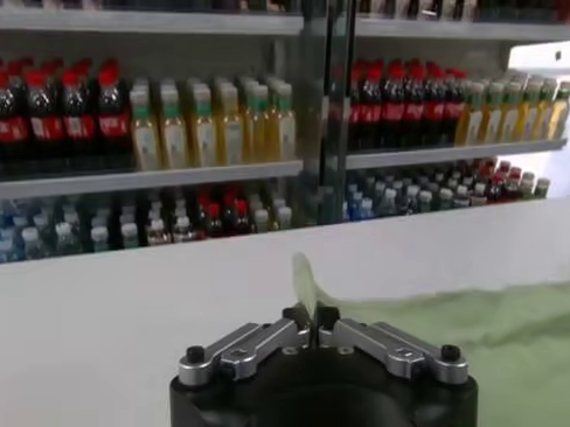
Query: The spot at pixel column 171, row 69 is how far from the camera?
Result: ~46.6 inches.
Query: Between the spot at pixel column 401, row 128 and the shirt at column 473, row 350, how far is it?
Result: ~36.4 inches.
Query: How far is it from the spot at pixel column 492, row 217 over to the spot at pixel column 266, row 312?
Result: ~15.7 inches.
